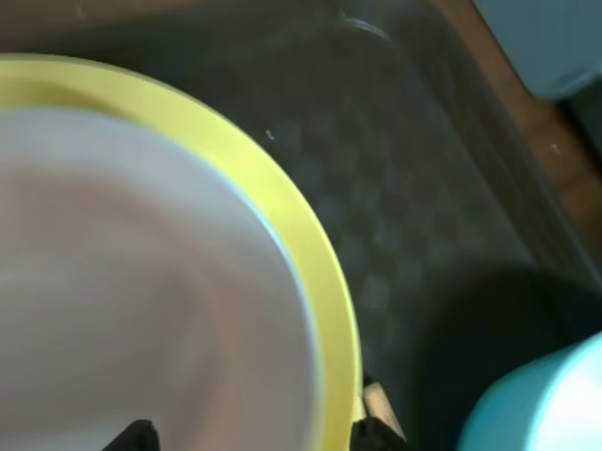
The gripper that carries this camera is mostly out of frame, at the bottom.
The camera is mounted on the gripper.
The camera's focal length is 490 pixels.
Advance the TCP 4.4 cm along its approach direction: would it remain short of the white bowl near column 33, row 293? (Y/N)
Y
How far left/right must the TCP travel to sit in line with the white bowl near column 33, row 293? [centimetres] No need to be exact.
7 cm to the left
